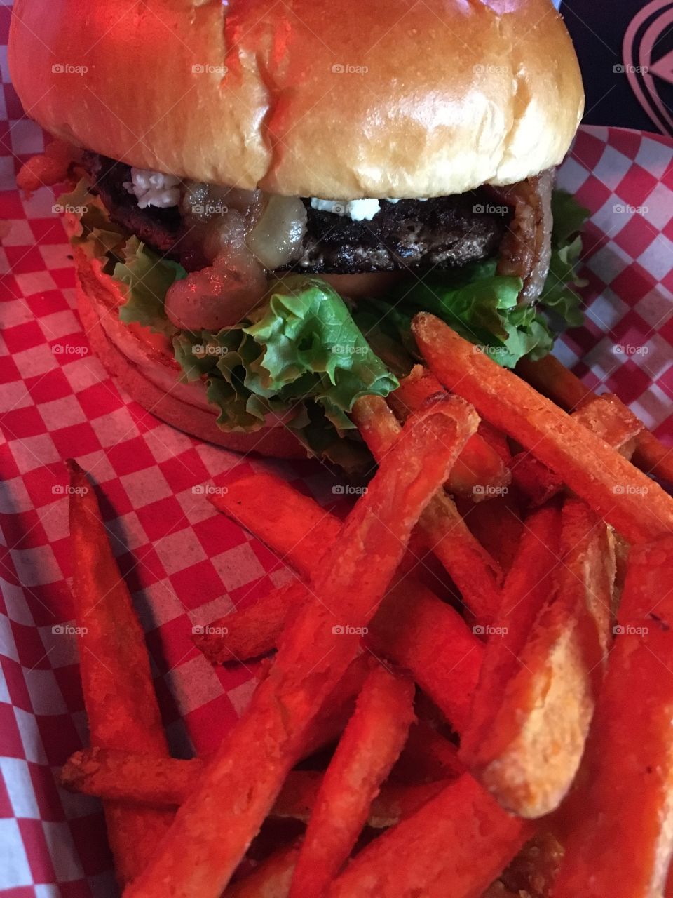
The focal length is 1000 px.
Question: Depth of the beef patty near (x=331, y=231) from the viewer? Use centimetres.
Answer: ~20.1 centimetres

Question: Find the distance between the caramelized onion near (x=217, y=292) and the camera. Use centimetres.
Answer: ~19.3 centimetres

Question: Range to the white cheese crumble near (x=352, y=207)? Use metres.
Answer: ~0.198 metres

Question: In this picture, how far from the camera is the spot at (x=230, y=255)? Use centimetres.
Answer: ~19.4 centimetres

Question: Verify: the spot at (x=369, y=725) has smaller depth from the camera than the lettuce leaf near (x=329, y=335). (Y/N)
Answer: Y

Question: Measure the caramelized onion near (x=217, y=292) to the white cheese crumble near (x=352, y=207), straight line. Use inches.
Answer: ~1.3 inches

